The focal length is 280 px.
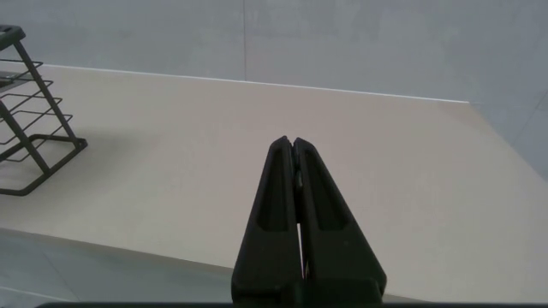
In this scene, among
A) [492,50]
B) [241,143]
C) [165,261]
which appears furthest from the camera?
[492,50]

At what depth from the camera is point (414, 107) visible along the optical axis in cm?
63.5

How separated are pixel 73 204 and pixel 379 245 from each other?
16.60 inches

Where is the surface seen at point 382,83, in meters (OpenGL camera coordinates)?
(0.311, 0.195, -0.772)

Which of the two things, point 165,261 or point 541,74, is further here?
point 541,74

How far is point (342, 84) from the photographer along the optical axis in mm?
779

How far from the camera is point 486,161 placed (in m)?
0.498

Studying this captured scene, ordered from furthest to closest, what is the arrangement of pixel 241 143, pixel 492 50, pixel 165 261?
1. pixel 492 50
2. pixel 241 143
3. pixel 165 261

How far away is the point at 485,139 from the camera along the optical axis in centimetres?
55.2

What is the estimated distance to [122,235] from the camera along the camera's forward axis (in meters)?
0.359

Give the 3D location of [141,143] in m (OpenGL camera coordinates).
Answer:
(-0.228, 0.019, -0.497)

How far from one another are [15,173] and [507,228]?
0.731 metres

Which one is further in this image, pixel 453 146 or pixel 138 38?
pixel 138 38

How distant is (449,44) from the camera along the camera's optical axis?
2.310 ft

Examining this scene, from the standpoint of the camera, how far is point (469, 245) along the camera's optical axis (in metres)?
0.365

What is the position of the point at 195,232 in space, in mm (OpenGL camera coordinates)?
(-97, -102, -365)

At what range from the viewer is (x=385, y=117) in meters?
0.594

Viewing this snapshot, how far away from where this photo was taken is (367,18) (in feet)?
2.272

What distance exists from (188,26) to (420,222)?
72.7 cm

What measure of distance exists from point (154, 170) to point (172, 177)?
0.035 meters

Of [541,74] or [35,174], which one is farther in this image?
[541,74]

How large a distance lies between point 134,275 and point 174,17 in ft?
2.146

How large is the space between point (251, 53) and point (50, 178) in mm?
559
